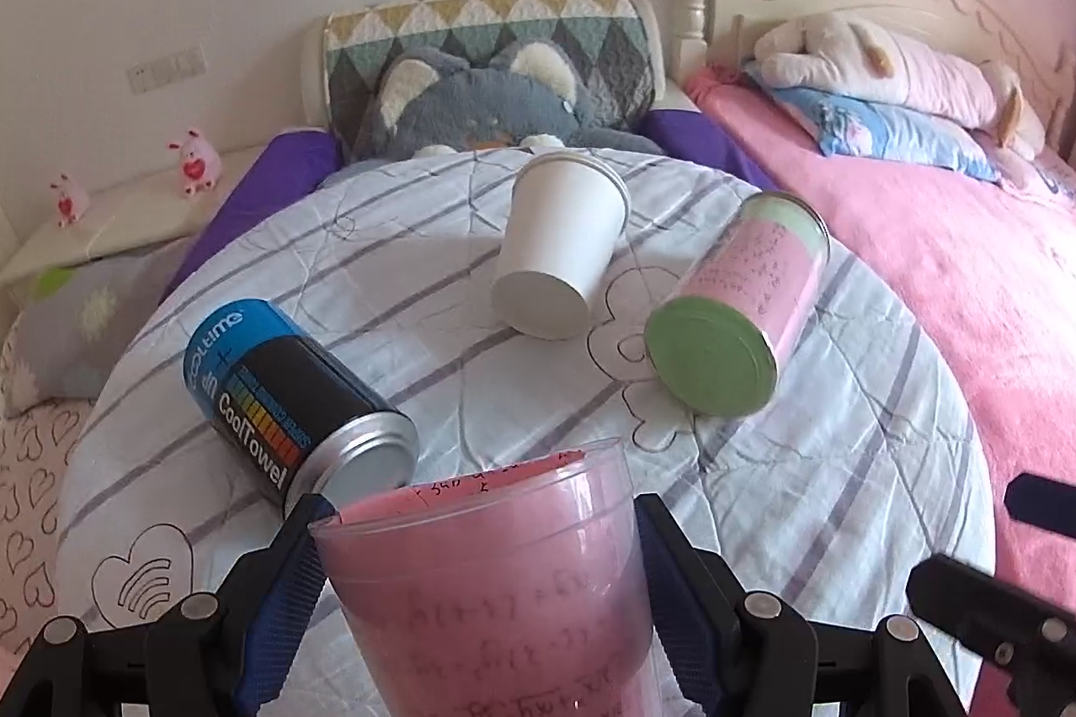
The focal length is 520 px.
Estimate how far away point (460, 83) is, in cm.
82.6
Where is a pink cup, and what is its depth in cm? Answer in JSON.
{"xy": [495, 597], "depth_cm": 7.7}
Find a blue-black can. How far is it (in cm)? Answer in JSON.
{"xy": [312, 430], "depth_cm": 17.4}
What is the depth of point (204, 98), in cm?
110.3
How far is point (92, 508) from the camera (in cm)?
21.9
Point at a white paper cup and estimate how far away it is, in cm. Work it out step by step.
Location: (570, 202)
Opposite edges: (506, 230), (610, 259)
Span in pixels = √((610 - 506)² + (259 - 230)²) = 108 px
Actual span ≈ 5.8 cm
Distance = focal length × actual span / span in pixels = 520 × 5.8 / 108 = 27.9 cm
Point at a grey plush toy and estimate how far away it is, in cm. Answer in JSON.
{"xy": [434, 103], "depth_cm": 84.1}
